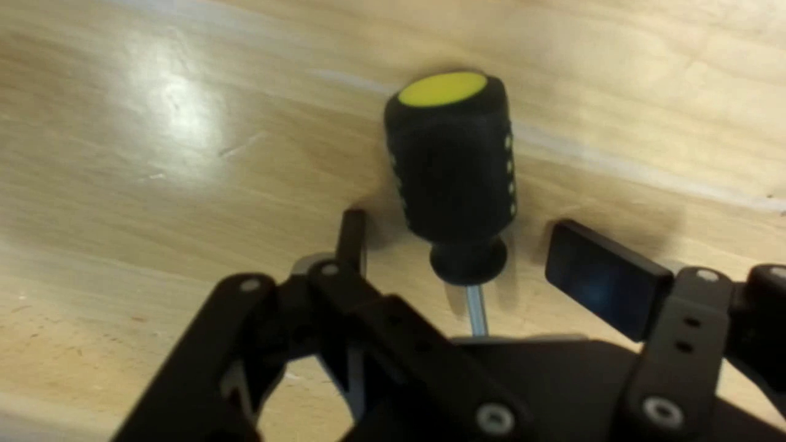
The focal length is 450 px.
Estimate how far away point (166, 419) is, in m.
0.076
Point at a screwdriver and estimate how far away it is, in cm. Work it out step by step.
Position in the image: (451, 172)
Opposite edges: (404, 212), (515, 197)
Span in the image = √((515 - 404)² + (212 - 197)²) = 112 px
Physical span ≈ 3.3 cm
Depth = focal length · physical span / span in the image = 450 · 3.3 / 112 = 13.3 cm
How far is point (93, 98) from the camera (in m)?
0.144
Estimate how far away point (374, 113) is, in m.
0.136
